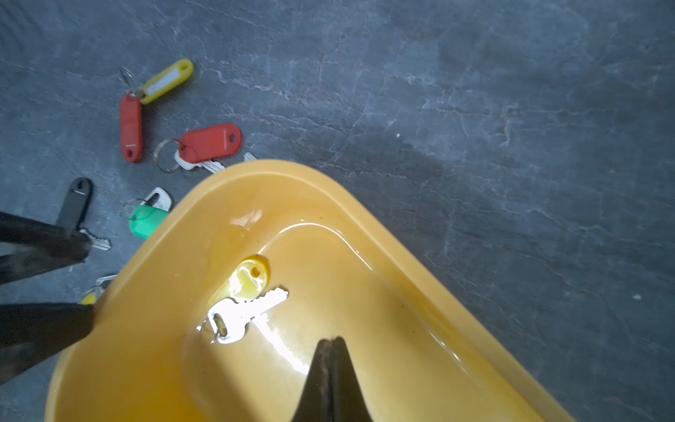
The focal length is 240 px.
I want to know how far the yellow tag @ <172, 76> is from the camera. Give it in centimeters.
approx. 17.8 centimeters
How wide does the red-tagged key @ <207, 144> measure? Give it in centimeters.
approx. 2.2 centimeters
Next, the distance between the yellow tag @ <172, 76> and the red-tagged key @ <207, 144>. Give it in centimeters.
approx. 6.0 centimeters
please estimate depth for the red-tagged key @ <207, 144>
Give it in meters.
approx. 0.169 meters
